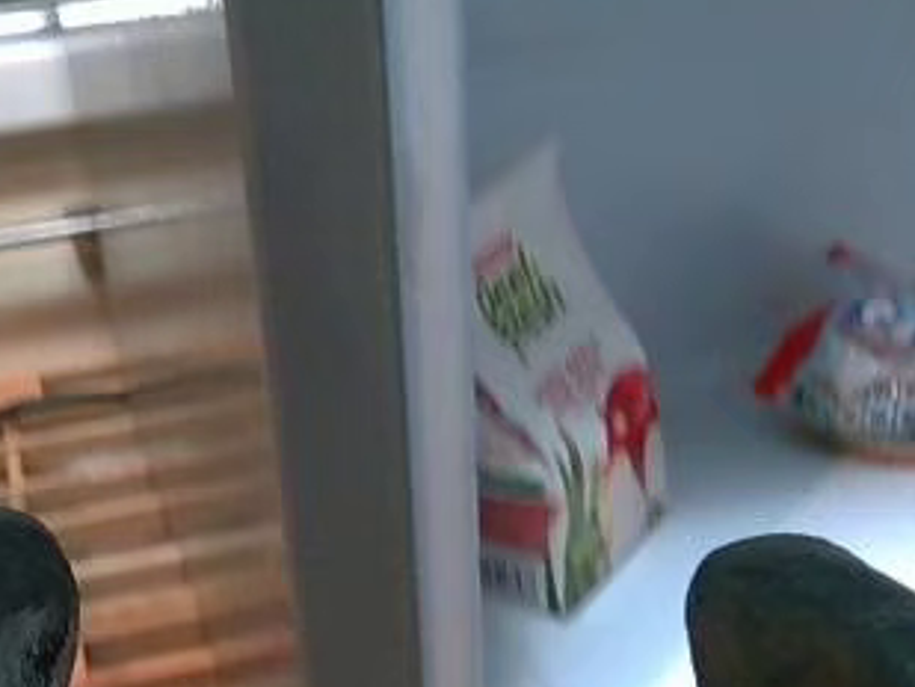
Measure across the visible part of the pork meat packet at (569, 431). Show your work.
Actual size ≈ 11.8 cm
Edge pixels: (562, 178), (575, 604)
Size in pixels = √((575 − 562)² + (604 − 178)²) = 426 px
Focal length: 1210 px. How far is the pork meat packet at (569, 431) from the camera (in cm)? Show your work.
Depth = focal length × actual size / size in pixels = 1210 × 11.8 / 426 = 33.5 cm
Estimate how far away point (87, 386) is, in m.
0.614
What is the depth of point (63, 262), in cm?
61.0
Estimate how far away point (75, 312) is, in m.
0.622
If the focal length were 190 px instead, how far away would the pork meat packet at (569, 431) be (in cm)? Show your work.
Depth = focal length × actual size / size in pixels = 190 × 11.8 / 426 = 5.3 cm
